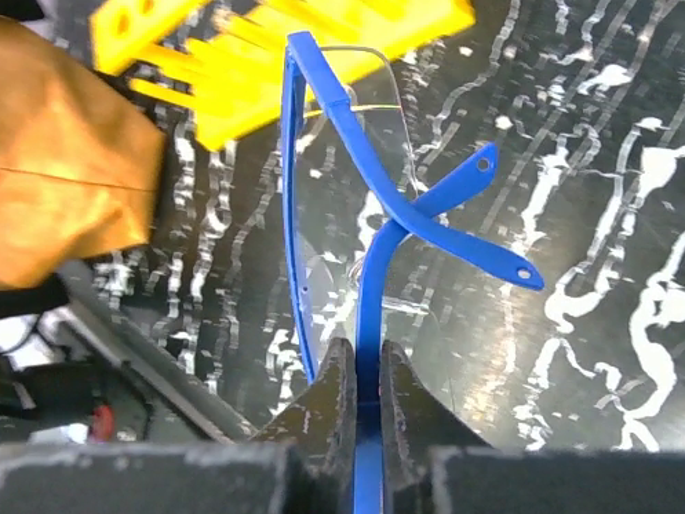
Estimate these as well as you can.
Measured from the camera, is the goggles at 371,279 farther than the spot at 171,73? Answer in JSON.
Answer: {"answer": false}
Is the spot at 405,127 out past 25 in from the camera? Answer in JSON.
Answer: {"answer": false}
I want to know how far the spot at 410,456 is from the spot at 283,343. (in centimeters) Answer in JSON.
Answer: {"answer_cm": 32.5}
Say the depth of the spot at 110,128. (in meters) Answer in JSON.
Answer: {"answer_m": 0.474}
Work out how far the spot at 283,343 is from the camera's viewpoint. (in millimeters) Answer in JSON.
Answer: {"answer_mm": 389}
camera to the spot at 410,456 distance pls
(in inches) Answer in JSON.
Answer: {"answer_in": 2.8}
